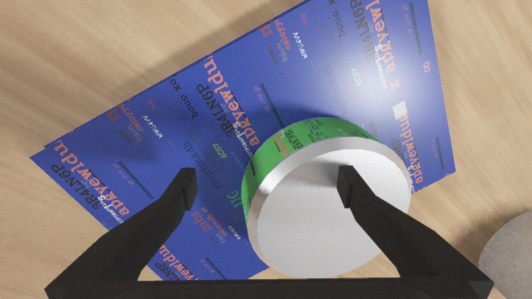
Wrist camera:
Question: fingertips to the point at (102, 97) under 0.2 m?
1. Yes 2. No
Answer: 1

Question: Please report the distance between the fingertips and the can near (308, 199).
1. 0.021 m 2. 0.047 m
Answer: 1

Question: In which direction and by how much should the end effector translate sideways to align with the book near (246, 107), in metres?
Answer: 0.010 m to the left

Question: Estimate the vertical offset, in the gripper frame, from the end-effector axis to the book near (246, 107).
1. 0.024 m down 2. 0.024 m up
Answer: 2

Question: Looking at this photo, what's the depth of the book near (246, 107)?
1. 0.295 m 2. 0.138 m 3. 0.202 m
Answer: 2

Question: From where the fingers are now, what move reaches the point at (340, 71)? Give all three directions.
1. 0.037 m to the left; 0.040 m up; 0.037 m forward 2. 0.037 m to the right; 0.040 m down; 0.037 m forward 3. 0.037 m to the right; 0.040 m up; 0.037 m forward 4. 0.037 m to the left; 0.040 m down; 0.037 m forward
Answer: 3

